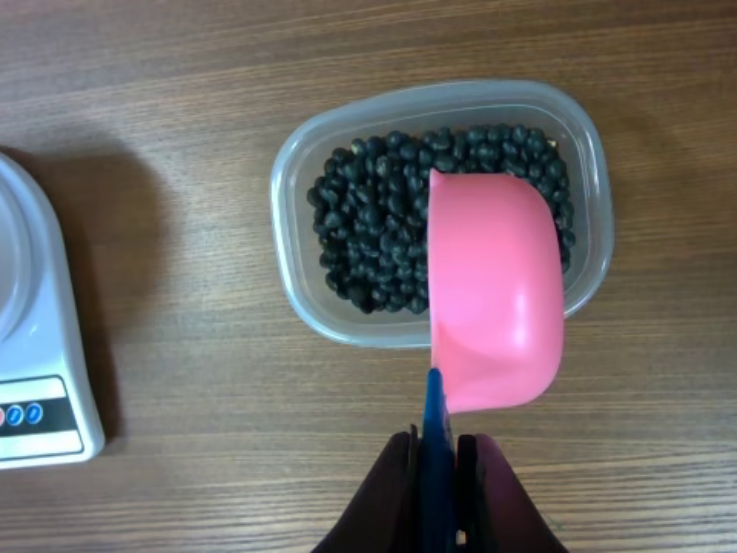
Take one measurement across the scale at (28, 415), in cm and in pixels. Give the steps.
Real size ≈ 19.1 cm
Opposite edges: (31, 178), (31, 466)
Size in the image = 466 - 178 = 288 px
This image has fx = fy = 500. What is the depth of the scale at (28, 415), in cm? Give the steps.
Distance = focal length * real size / size in the image = 500 * 19.1 / 288 = 33.2 cm
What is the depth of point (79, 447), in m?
0.326
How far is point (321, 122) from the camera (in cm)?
23.9
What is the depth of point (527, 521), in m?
0.062
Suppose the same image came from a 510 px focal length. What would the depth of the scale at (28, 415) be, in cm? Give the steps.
Distance = focal length * real size / size in the image = 510 * 19.1 / 288 = 33.8 cm
